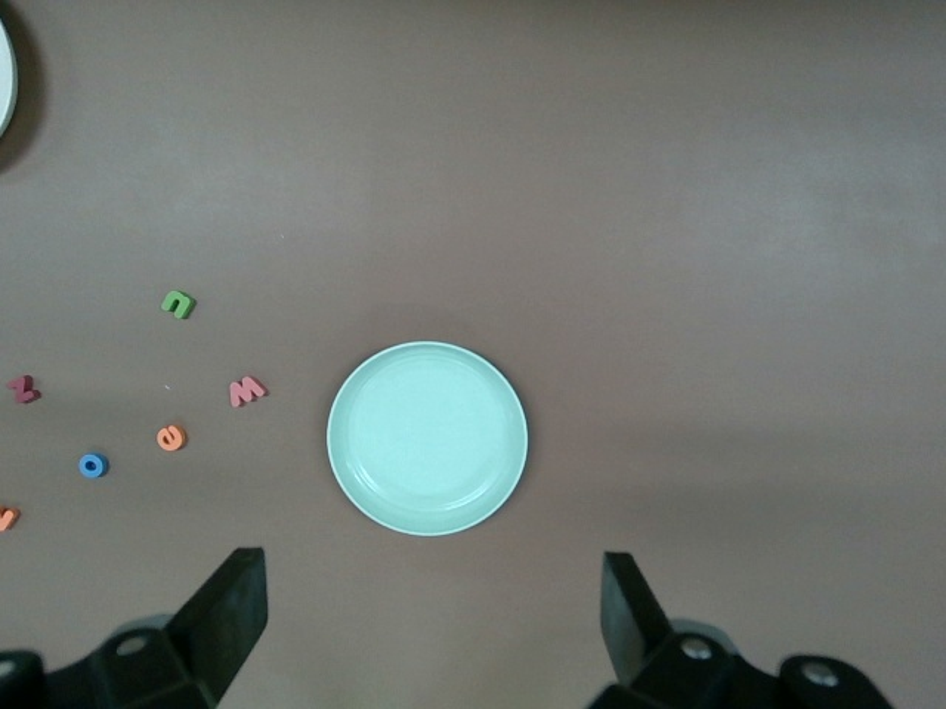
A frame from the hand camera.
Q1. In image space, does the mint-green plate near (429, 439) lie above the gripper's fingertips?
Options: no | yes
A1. yes

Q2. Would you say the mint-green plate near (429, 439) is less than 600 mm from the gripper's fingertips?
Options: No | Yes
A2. Yes

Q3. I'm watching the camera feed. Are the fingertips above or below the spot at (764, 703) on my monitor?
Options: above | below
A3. above

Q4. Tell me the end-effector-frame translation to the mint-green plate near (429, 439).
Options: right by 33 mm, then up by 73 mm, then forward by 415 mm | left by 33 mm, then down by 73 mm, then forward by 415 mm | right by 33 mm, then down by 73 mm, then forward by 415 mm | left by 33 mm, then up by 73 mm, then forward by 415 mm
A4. left by 33 mm, then down by 73 mm, then forward by 415 mm

